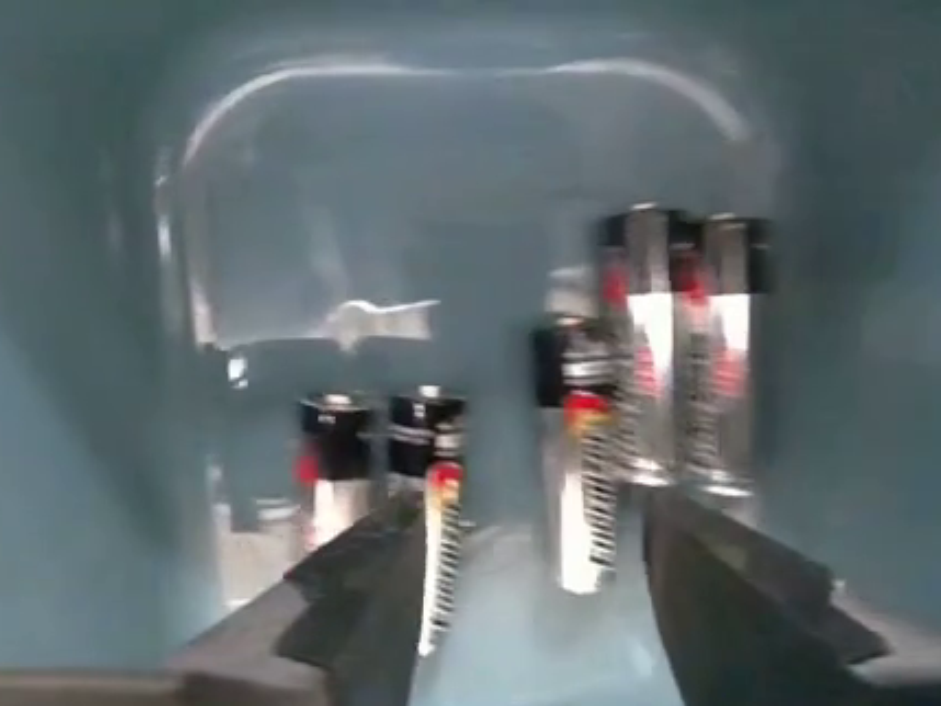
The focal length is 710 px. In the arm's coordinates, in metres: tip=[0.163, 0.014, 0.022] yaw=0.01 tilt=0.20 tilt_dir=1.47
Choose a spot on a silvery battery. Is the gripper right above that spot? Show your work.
Silvery battery: pixel (575, 371)
Spot straight below the gripper: (526, 466)
Error right in the image ≈ 0.008 m
Error up in the image ≈ 0.021 m
Image right, in the arm's axes = (cos(yaw), sin(yaw)) = (cos(0.01), sin(0.01)) = (1.000, 0.010)
Image up, in the arm's axes = (-sin(yaw), cos(yaw)) = (-0.010, 1.000)
Move = error right × image right + error up × image up = 0.008 × (1.000, 0.010) + 0.021 × (-0.010, 1.000) = (0.008, 0.021) m
New position = tip + move = (0.163, 0.014) + (0.008, 0.021) = (0.171, 0.035) m
Length of the move = √(0.008² + 0.021²) = 0.022 m
Lined up (within 0.02 m)? 0.022 ≥ 0.02, so no
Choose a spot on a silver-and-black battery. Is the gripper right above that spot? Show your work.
Silver-and-black battery: pixel (336, 417)
Spot straight below the gripper: (526, 466)
Error right in the image ≈ -0.037 m
Error up in the image ≈ 0.011 m
Image right, in the arm's axes = (cos(yaw), sin(yaw)) = (cos(0.01), sin(0.01)) = (1.000, 0.010)
Image up, in the arm's axes = (-sin(yaw), cos(yaw)) = (-0.010, 1.000)
Move = error right × image right + error up × image up = -0.037 × (1.000, 0.010) + 0.011 × (-0.010, 1.000) = (-0.037, 0.011) m
New position = tip + move = (0.163, 0.014) + (-0.037, 0.011) = (0.126, 0.025) m
Length of the move = √((-0.037)² + 0.011²) = 0.039 m
Lined up (within 0.02 m)? 0.039 ≥ 0.02, so no
